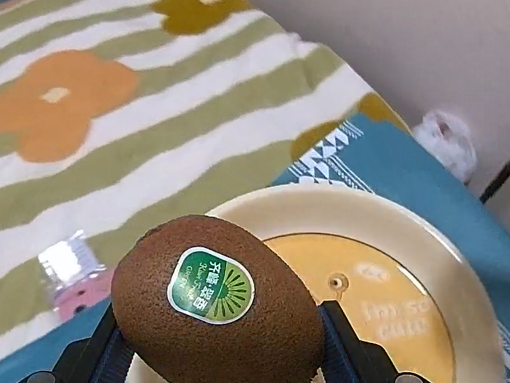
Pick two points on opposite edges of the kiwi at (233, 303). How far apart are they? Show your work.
Physical span: about 4.4 cm
Edges: (167, 381), (276, 254)
Span in pixels = sqrt((276 - 167)^2 + (381 - 254)^2) = 167 px
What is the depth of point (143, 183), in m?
0.518
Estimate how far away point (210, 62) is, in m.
0.663
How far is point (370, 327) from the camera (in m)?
0.207
